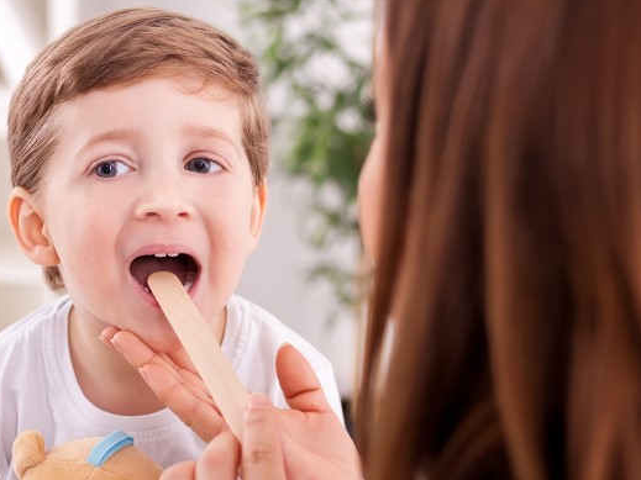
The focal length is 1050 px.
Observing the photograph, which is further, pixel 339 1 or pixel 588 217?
pixel 339 1

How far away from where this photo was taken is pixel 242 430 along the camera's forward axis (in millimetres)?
725

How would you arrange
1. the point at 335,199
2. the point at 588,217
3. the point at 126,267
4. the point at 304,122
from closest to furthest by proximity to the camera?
the point at 588,217 < the point at 126,267 < the point at 304,122 < the point at 335,199

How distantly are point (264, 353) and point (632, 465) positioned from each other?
20.8 inches

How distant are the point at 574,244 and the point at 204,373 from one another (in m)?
0.36

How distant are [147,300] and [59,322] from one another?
0.19 metres

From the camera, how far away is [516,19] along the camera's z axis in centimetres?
51

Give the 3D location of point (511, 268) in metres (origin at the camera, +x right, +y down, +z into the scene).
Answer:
(0.10, 0.01, 0.53)

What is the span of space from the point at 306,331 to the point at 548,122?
2317 millimetres

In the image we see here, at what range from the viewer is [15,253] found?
2.39 metres

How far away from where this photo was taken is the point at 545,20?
0.50 m

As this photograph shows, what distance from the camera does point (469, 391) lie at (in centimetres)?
61

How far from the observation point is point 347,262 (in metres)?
2.65

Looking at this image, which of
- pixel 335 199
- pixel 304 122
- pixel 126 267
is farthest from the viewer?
pixel 335 199

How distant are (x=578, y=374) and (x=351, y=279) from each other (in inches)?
75.3

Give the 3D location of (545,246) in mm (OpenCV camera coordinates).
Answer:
(114, 3, 538)

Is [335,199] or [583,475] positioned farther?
[335,199]

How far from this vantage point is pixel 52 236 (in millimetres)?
939

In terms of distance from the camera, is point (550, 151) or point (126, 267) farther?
point (126, 267)

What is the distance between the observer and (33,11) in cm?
233

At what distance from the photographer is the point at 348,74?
2424 mm

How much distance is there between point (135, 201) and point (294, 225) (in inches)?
71.8

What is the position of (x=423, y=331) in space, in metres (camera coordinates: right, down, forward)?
(0.06, 0.05, 0.57)
